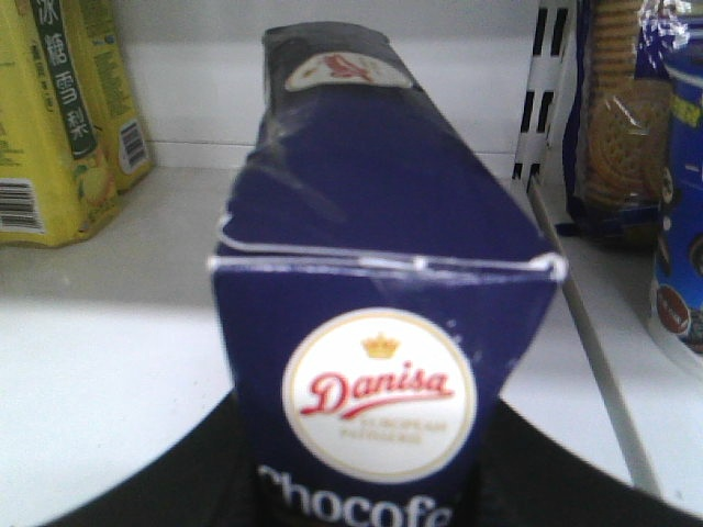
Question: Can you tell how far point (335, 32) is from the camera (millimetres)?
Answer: Around 160 mm.

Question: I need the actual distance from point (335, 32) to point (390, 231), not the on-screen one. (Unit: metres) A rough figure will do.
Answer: Close to 0.11 m.

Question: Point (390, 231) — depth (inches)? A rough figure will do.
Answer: It's about 3 in away.

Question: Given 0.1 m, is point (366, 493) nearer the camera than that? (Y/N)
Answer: Y

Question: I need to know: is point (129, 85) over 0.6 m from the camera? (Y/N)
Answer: N

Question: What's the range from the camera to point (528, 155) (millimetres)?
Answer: Somewhere near 371 mm.

